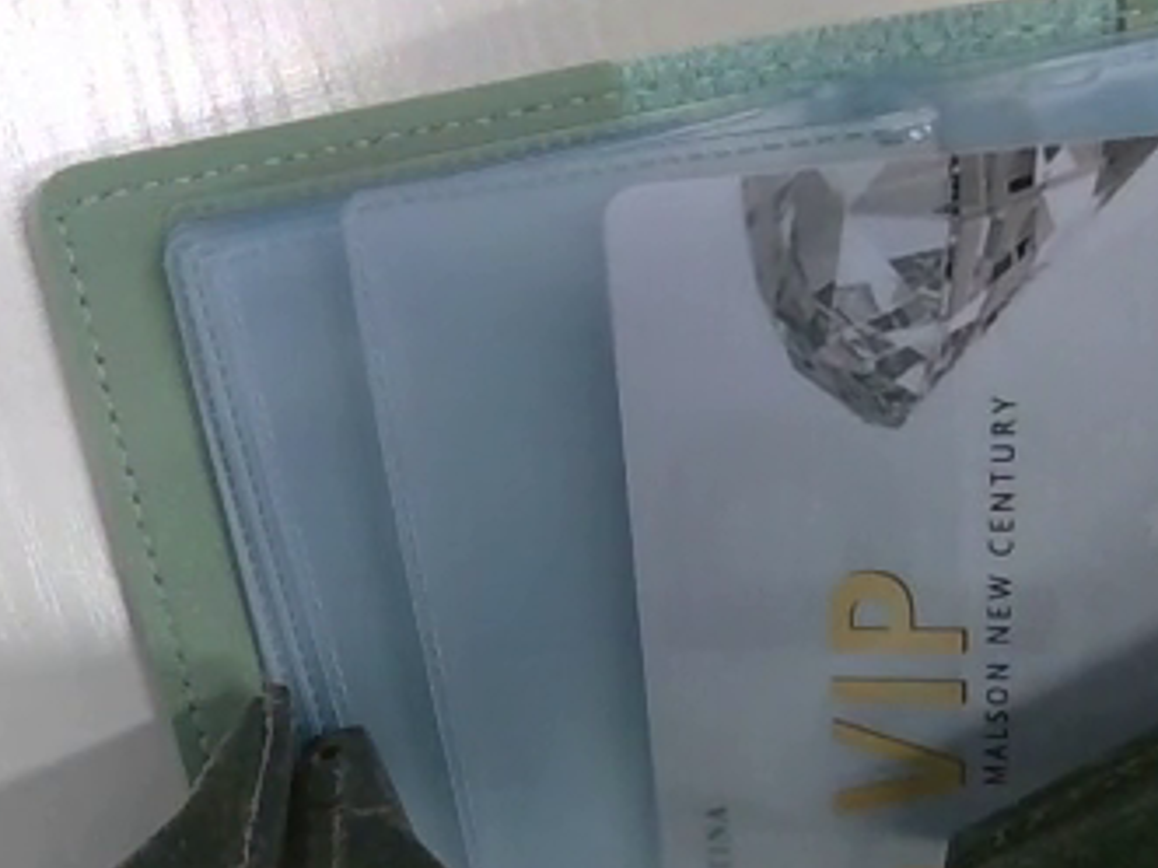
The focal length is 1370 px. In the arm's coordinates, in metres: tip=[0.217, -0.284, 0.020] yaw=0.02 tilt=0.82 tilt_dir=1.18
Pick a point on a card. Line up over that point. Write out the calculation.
Card: pixel (956, 411)
Where the gripper would land: (295, 742)
Offset right in the image ~ 0.043 m
Offset up in the image ~ 0.038 m
Image right, in the arm's axes = (cos(yaw), sin(yaw)) = (cos(0.02), sin(0.02)) = (1.000, 0.020)
Image up, in the arm's axes = (-sin(yaw), cos(yaw)) = (-0.020, 1.000)
Move = offset right * image right + offset up * image up = 0.043 * (1.000, 0.020) + 0.038 * (-0.020, 1.000) = (0.042, 0.039) m
New position = tip + move = (0.217, -0.284) + (0.042, 0.039) = (0.259, -0.245) m
Distance to move = sqrt(0.042**2 + 0.039**2) = 0.057 m
Lined up already (within 0.02 m)? 0.057 >= 0.02, so no
